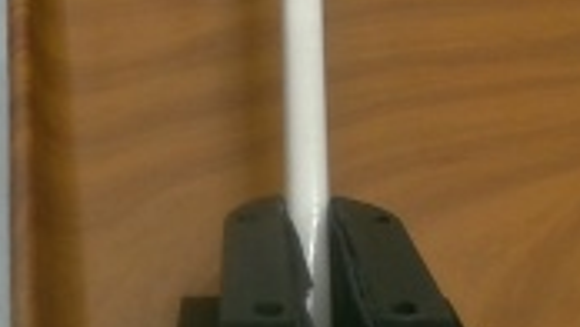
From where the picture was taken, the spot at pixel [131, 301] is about 10.8 cm away.
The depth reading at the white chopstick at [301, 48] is 11.6 cm.
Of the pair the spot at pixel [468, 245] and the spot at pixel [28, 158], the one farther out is the spot at pixel [468, 245].
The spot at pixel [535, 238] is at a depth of 13.2 cm.
